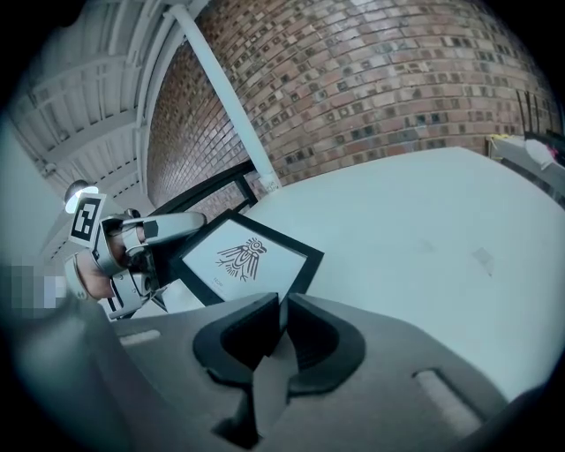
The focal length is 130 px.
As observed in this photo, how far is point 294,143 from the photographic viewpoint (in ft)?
2.284

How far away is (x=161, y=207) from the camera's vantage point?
0.456 metres

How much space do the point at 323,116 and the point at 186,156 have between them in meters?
1.466

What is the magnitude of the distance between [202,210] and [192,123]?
1.169 m

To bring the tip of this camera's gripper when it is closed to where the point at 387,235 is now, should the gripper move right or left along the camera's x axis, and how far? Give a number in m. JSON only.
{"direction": "right", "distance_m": 0.138}

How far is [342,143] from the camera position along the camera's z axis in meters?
0.583

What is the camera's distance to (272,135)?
718 millimetres

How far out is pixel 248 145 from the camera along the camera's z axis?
0.645 m

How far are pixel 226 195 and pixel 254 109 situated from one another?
2.788 ft

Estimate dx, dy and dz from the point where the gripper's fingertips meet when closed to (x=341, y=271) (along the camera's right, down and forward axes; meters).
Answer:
(0.072, -0.004, 0.032)

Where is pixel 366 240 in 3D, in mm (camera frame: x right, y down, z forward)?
(107, 17, 155)

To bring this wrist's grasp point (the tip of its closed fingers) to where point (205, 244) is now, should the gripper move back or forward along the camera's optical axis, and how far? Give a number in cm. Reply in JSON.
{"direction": "forward", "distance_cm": 3.5}

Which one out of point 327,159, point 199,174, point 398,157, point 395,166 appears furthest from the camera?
point 199,174

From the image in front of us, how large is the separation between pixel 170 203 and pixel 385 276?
721mm

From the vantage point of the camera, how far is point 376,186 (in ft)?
0.811

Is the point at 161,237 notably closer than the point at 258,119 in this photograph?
Yes

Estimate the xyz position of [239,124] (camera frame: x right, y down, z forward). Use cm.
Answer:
(-23.0, -54.7, 58.5)

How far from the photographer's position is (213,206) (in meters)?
1.526

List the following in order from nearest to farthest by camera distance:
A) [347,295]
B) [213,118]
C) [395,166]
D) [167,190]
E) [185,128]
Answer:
[347,295] → [395,166] → [213,118] → [185,128] → [167,190]

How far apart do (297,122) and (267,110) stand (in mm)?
201

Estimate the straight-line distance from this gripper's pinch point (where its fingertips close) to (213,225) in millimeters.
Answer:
112

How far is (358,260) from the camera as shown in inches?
5.45

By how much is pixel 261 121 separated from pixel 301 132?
0.267 m

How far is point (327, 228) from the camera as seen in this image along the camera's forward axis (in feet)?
0.700

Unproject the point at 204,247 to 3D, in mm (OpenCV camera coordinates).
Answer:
(-90, 23, 138)

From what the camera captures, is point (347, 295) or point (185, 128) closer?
point (347, 295)
